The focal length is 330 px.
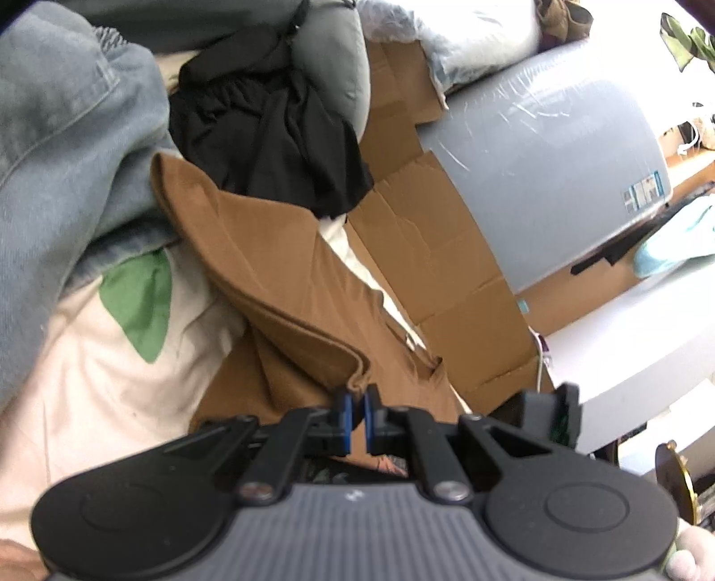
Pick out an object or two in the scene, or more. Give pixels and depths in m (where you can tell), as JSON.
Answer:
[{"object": "black garment", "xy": [273, 121], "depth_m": 0.268}, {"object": "brown T-shirt", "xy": [277, 277]}, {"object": "blue denim garment", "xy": [58, 157]}]

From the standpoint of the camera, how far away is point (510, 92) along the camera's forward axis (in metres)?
0.491

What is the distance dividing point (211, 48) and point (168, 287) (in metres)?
0.246

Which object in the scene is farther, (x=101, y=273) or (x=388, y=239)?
(x=388, y=239)

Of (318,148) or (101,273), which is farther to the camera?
(318,148)

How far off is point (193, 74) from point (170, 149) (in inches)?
4.76

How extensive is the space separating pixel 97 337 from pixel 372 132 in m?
0.584

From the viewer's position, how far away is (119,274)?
13.6 centimetres

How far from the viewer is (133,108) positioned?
113mm

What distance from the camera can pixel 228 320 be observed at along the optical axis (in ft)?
0.635

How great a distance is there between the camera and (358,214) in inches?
25.25

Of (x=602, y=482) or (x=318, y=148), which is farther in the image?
(x=318, y=148)

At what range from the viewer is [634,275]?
2.506 feet

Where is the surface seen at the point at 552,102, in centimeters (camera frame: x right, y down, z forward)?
(40.5, -43.0, 47.2)

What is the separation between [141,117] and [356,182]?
274 mm

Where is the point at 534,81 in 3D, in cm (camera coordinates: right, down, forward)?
(36.9, -47.2, 46.6)

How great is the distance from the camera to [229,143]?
24.3 centimetres

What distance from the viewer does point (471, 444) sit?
79 mm
